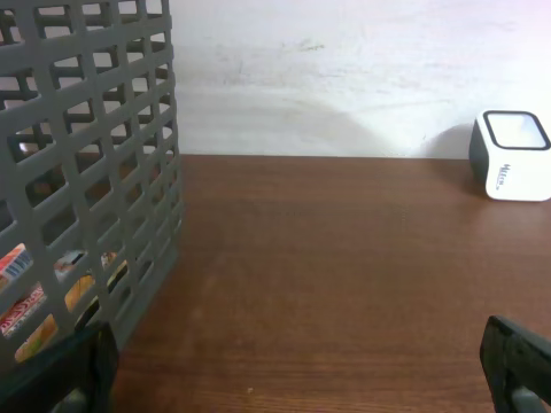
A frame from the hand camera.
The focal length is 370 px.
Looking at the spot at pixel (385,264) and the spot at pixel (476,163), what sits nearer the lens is the spot at pixel (385,264).
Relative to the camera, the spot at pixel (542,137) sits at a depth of 18.5 inches.
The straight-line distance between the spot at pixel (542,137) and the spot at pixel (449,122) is 5.4 inches.
